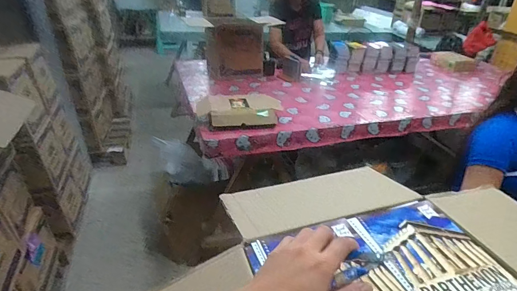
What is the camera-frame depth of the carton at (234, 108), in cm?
156.1
